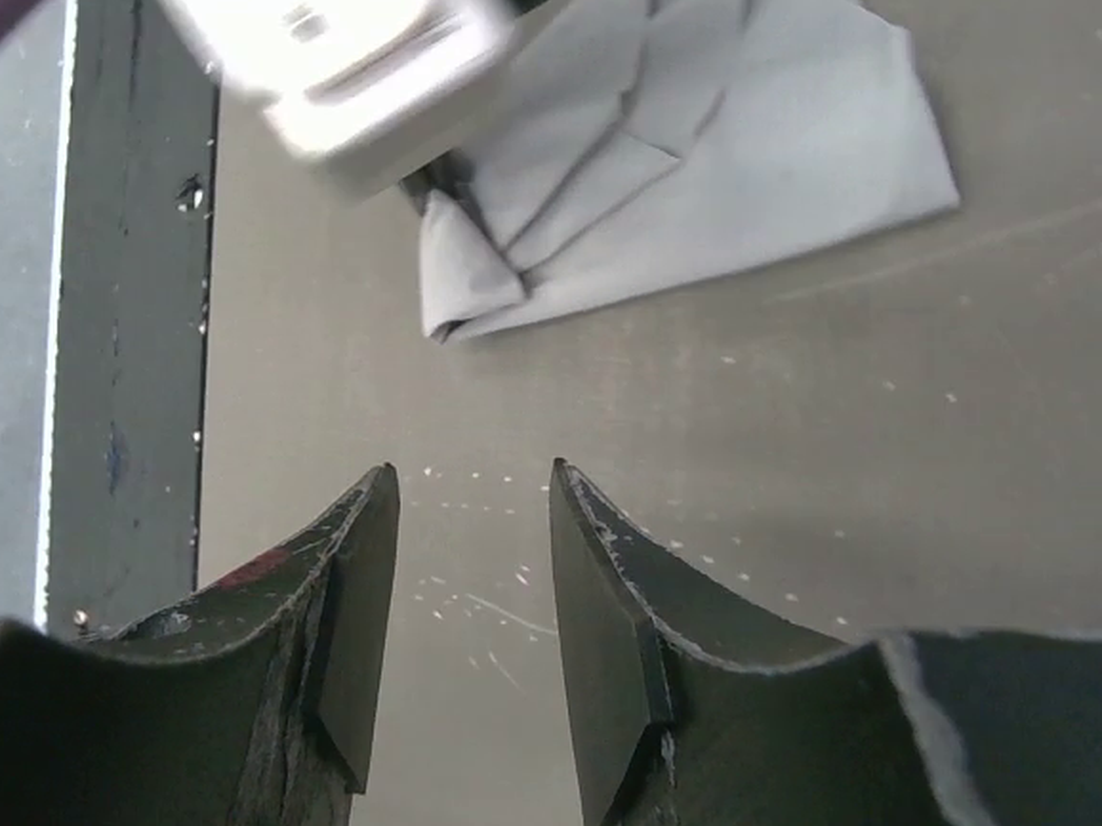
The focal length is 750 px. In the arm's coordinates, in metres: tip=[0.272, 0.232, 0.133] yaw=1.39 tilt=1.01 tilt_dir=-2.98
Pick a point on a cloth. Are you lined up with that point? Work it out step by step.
Cloth: at (714, 117)
Where the gripper would land, going straight down: (645, 462)
Error right in the picture ≈ 0.024 m
Error up in the picture ≈ 0.116 m
Picture right, in the arm's axes = (cos(yaw), sin(yaw)) = (cos(1.39), sin(1.39)) = (0.180, 0.984)
Picture up, in the arm's axes = (-sin(yaw), cos(yaw)) = (-0.984, 0.180)
Move = error right * picture right + error up * picture up = 0.024 * (0.180, 0.984) + 0.116 * (-0.984, 0.180) = (-0.110, 0.044) m
Goal = tip + move = (0.272, 0.232) + (-0.110, 0.044) = (0.162, 0.276) m
Length of the move = sqrt((-0.110)^2 + 0.044^2) = 0.118 m
Lined up (within 0.02 m)? 0.118 >= 0.02, so no
